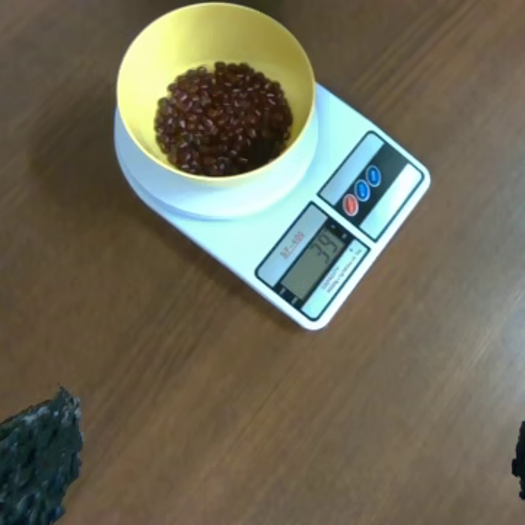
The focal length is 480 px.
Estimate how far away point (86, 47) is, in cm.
38.1
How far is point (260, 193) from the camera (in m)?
0.32
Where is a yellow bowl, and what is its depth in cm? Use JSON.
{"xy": [207, 34], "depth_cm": 31.5}
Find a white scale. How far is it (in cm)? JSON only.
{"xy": [298, 226], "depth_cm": 33.8}
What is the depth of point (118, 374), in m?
0.33
